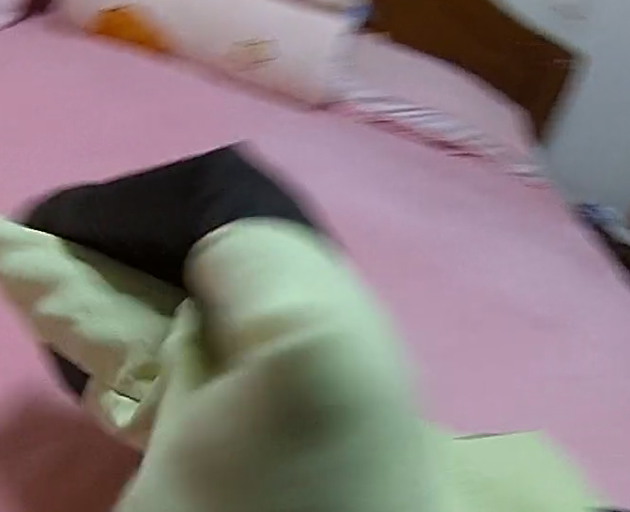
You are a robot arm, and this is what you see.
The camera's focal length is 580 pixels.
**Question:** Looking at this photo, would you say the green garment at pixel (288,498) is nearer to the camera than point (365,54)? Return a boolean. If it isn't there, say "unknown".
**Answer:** true

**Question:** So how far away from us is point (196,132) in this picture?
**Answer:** ~77.4 cm

